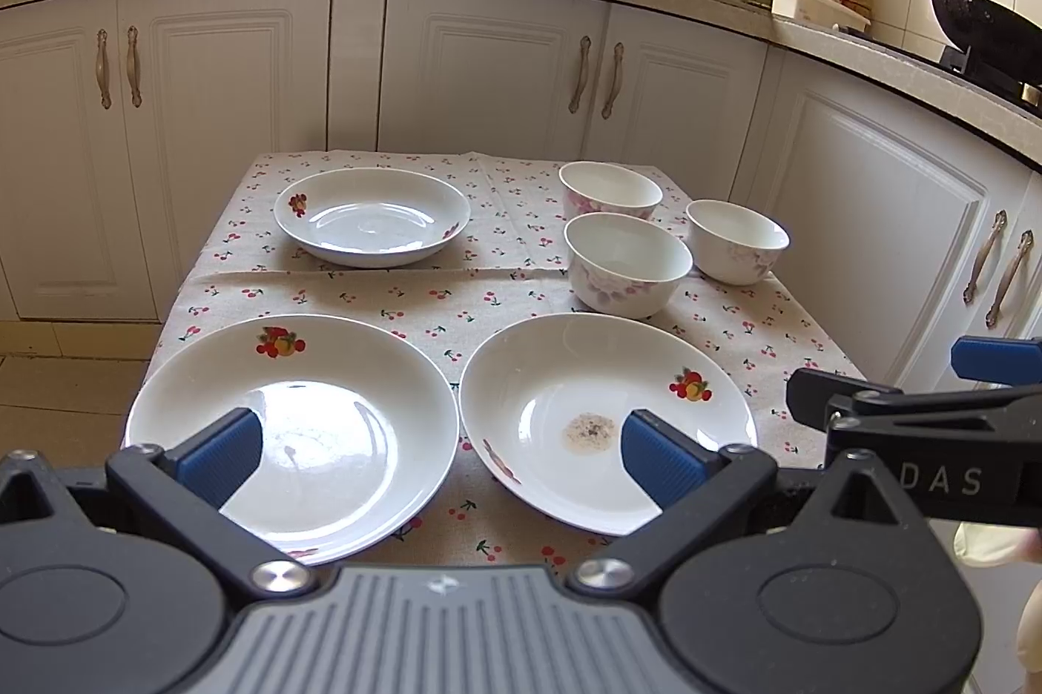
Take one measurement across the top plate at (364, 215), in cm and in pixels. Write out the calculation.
Real size ≈ 17.5 cm
Opposite edges: (274, 213), (467, 222)
Size in pixels = √((467 - 274)² + (222 - 213)²) = 193 px
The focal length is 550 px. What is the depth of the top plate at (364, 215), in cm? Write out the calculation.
Distance = focal length × real size / size in pixels = 550 × 17.5 / 193 = 49.9 cm
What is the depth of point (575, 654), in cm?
4.3
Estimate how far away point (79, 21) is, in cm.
70.5
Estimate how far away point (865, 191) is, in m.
0.70
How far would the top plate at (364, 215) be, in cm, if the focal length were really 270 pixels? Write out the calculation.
Distance = focal length × real size / size in pixels = 270 × 17.5 / 193 = 24.5 cm
